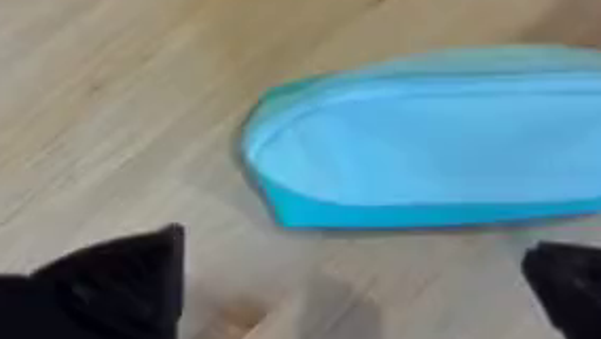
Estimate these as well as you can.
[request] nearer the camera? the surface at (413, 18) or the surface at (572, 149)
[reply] surface at (572, 149)
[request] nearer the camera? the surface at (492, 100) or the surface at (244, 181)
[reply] surface at (492, 100)
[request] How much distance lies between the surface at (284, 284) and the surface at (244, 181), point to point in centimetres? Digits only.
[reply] 6
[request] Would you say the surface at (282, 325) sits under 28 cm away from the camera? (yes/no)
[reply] no
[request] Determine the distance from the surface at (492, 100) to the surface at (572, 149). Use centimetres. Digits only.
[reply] 6
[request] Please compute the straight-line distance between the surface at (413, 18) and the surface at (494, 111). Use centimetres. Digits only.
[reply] 13
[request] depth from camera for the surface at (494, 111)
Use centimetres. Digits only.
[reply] 35
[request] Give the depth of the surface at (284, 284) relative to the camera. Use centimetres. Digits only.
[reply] 39
